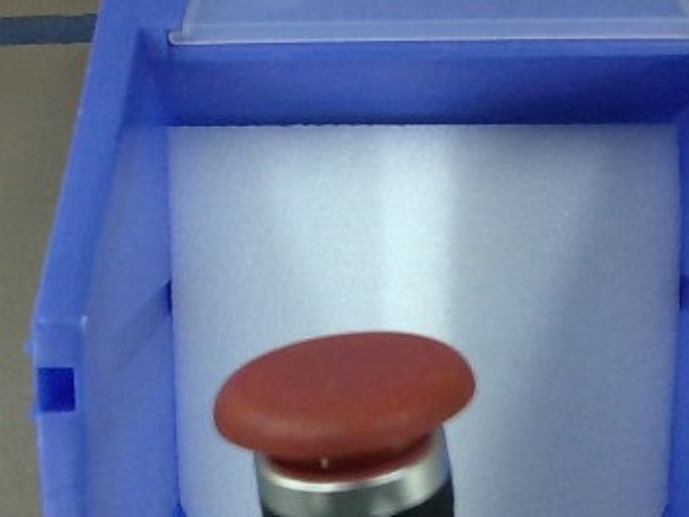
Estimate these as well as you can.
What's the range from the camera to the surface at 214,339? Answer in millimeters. About 315 mm from the camera.
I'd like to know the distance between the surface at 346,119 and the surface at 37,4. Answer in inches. That's roughly 4.8 in.
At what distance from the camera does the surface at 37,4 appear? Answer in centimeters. Looks like 32.3 cm.
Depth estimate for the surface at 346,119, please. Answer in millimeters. That's 304 mm.
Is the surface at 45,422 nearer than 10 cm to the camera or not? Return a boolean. false
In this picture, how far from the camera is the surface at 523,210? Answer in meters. The camera is 0.313 m from the surface at 523,210.
